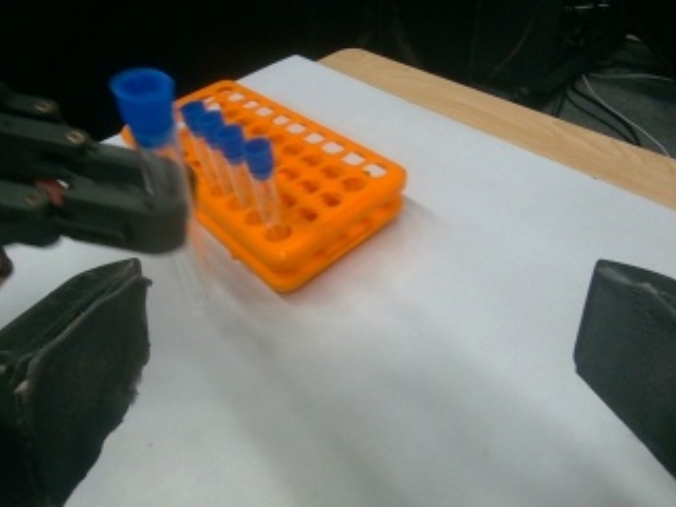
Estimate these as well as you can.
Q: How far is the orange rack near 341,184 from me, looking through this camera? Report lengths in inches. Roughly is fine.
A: The camera is 13 in from the orange rack near 341,184.
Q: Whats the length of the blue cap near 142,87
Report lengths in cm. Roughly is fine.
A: About 2 cm.
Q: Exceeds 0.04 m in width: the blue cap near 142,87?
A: No.
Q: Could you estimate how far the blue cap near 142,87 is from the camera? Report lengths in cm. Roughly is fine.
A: It's 14 cm away.
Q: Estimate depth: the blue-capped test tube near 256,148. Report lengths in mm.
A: Around 248 mm.
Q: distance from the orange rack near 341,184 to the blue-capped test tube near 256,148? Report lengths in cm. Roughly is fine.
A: Best guess: 9 cm.
